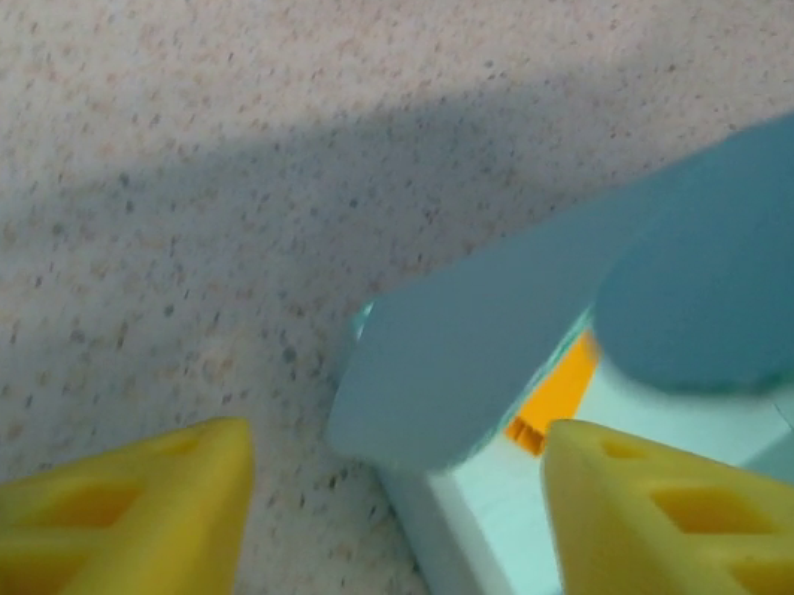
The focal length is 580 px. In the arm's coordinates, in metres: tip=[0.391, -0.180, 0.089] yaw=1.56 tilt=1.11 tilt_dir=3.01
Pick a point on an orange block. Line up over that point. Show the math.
Orange block: at (557, 397)
Spot straight below the gripper: (330, 527)
Offset right in the picture ≈ 0.063 m
Offset up in the picture ≈ 0.035 m
Picture right, in the arm's axes = (cos(yaw), sin(yaw)) = (cos(1.56), sin(1.56)) = (0.011, 1.000)
Picture up, in the arm's axes = (-sin(yaw), cos(yaw)) = (-1.000, 0.011)
Move = offset right × picture right + offset up × picture up = 0.063 × (0.011, 1.000) + 0.035 × (-1.000, 0.011) = (-0.034, 0.063) m
Goal = tip + move = (0.391, -0.180) + (-0.034, 0.063) = (0.357, -0.117) m
Length of the move = √((-0.034)² + 0.063²) = 0.072 m
Already lined up (within 0.02 m)? 0.072 ≥ 0.02, so no
